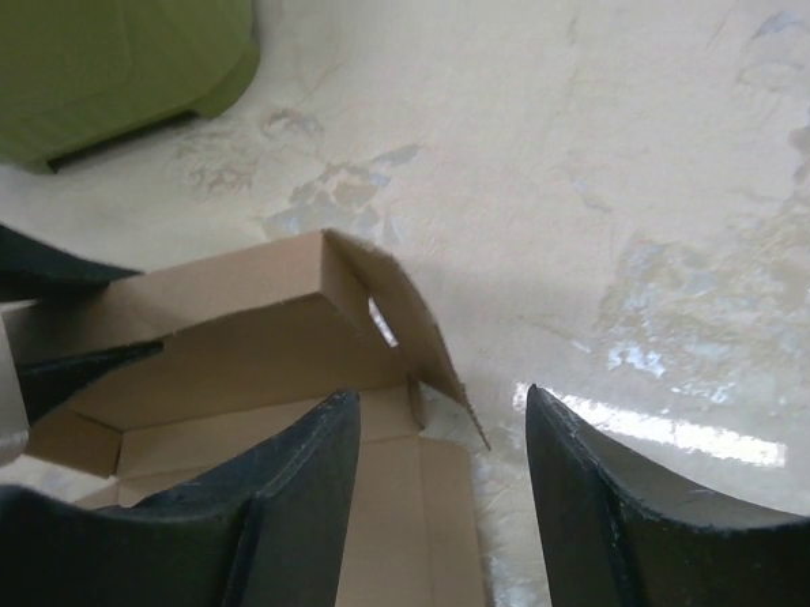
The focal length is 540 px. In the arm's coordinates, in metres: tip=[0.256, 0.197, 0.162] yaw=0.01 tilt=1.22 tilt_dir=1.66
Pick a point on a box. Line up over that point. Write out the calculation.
Box: at (266, 327)
Spot straight below the gripper: (502, 457)
Error right in the picture ~ -0.079 m
Error up in the picture ~ 0.040 m
Picture right, in the arm's axes = (cos(yaw), sin(yaw)) = (cos(0.01), sin(0.01)) = (1.000, 0.010)
Picture up, in the arm's axes = (-sin(yaw), cos(yaw)) = (-0.010, 1.000)
Move = error right * picture right + error up * picture up = -0.079 * (1.000, 0.010) + 0.040 * (-0.010, 1.000) = (-0.079, 0.039) m
New position = tip + move = (0.256, 0.197) + (-0.079, 0.039) = (0.177, 0.236) m
Distance to move = sqrt((-0.079)**2 + 0.039**2) = 0.088 m
Lined up already (within 0.02 m)? 0.088 >= 0.02, so no
